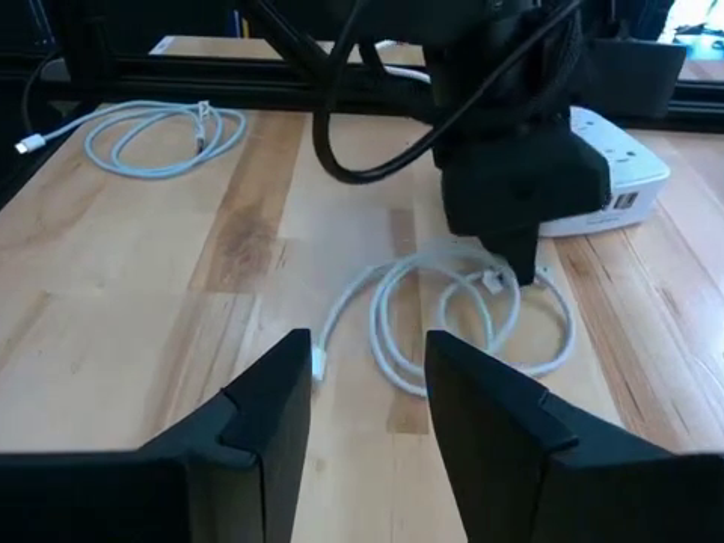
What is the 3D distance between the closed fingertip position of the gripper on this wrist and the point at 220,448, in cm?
5.6

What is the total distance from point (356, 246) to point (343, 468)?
148 mm

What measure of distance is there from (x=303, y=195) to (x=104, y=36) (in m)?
0.253

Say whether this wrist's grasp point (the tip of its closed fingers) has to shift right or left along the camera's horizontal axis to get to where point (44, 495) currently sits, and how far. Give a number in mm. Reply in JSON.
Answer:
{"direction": "left", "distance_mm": 27}

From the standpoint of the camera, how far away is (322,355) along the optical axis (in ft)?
0.841

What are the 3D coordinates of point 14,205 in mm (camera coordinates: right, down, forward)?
(-250, -47, 335)

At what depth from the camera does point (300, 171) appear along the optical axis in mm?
383

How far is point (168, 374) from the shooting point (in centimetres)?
24.4

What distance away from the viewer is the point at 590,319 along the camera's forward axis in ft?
0.943

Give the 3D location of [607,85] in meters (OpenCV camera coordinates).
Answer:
(0.122, -0.093, 0.250)

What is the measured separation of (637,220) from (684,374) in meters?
0.125

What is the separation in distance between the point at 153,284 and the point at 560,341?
0.777 feet

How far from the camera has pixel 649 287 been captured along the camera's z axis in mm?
309

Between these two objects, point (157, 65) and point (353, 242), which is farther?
point (157, 65)

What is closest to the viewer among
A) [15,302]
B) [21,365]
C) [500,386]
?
[500,386]

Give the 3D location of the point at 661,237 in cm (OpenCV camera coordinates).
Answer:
(20.5, -2.3, 34.5)

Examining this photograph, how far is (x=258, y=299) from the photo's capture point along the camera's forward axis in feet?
0.932

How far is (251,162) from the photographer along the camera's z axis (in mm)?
391

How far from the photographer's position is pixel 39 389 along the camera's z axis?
23.3 cm

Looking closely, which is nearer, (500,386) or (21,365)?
(500,386)

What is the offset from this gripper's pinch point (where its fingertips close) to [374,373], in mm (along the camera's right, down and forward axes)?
(2, 35, 143)

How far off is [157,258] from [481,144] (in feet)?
0.675

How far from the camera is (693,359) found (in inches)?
10.63

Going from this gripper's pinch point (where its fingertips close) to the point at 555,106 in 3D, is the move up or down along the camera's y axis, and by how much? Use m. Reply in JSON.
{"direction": "up", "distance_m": 0.096}

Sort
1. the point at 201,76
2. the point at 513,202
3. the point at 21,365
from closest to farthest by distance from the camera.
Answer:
the point at 513,202 < the point at 21,365 < the point at 201,76

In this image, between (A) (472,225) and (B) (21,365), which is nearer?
(A) (472,225)

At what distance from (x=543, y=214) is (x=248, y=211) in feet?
0.694
